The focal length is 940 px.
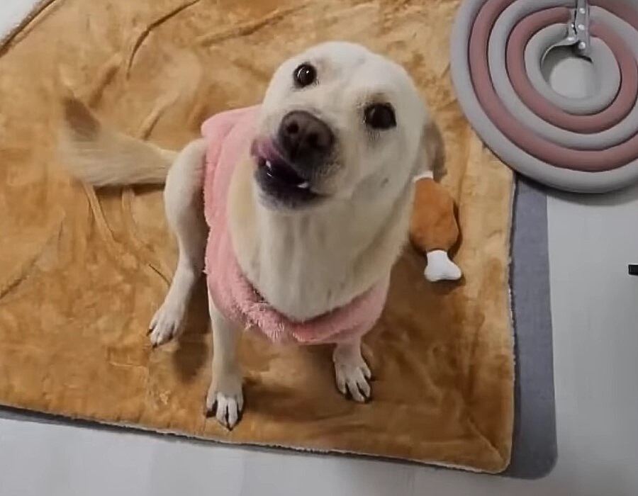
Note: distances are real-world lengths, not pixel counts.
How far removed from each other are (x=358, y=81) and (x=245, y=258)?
0.28 meters

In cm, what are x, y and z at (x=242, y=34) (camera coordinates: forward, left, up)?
(186, 15, 42)

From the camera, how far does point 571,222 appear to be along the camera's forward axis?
1704 mm

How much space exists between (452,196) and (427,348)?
0.30 meters

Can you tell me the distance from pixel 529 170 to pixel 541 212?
8 centimetres

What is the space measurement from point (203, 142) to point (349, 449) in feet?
1.71

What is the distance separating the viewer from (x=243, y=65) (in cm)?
182

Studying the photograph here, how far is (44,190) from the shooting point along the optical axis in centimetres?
165

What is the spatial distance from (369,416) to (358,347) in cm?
11

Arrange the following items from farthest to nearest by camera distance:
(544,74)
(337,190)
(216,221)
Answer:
(544,74), (216,221), (337,190)

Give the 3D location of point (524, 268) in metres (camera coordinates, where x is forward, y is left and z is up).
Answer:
(1.66, -0.36, -0.04)

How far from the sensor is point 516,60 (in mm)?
1792

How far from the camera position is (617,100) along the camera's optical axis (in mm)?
1788

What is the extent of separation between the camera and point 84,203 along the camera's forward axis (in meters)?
1.63

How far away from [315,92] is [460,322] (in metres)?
0.65

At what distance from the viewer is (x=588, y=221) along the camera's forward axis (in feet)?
5.60

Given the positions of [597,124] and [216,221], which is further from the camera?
[597,124]

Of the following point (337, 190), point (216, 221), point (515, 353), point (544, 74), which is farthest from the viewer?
point (544, 74)

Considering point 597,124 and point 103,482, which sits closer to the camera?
point 103,482

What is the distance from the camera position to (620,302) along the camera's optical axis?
5.38 ft

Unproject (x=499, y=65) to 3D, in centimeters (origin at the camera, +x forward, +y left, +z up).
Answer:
(177, -34, 34)

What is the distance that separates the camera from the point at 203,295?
1.57 meters
